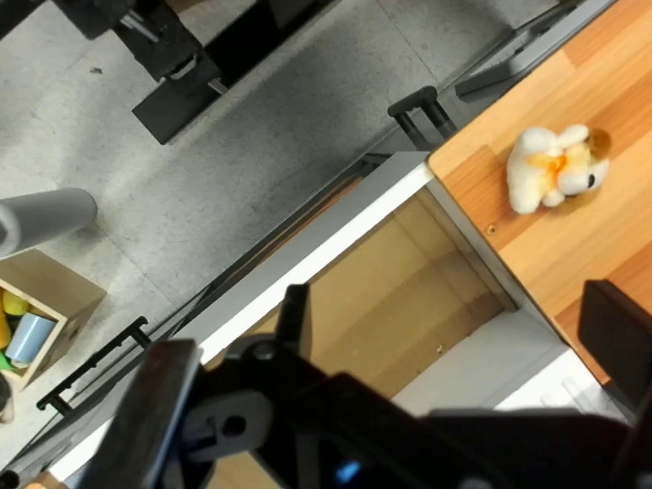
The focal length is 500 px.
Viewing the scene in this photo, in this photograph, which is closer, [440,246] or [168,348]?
[168,348]

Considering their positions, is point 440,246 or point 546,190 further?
point 440,246

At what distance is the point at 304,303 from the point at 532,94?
235mm

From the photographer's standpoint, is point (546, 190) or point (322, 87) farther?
point (322, 87)

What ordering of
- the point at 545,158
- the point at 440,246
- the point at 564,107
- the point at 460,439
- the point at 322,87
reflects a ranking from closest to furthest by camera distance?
the point at 460,439
the point at 545,158
the point at 564,107
the point at 440,246
the point at 322,87

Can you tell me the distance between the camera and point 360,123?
33.56 inches

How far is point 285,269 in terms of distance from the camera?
0.348 metres

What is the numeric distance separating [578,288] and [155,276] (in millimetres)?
748

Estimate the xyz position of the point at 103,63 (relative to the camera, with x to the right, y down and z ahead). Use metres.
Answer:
(-0.360, -0.295, 0.840)

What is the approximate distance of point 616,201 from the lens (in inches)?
12.23

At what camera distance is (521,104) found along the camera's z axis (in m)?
0.301

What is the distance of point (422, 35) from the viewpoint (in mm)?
826

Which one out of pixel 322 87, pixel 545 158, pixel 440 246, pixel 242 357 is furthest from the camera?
pixel 322 87

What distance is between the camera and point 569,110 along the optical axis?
0.302 metres

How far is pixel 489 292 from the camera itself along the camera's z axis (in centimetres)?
42.0

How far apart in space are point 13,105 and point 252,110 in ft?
1.254

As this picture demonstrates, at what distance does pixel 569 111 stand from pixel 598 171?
2.12 inches

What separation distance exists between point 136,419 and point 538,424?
74 mm

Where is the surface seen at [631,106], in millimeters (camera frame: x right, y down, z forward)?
(193, -88, 303)

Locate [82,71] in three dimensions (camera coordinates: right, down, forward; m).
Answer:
(-0.394, -0.281, 0.842)

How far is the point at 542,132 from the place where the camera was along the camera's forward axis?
271 mm

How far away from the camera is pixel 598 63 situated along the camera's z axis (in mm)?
298
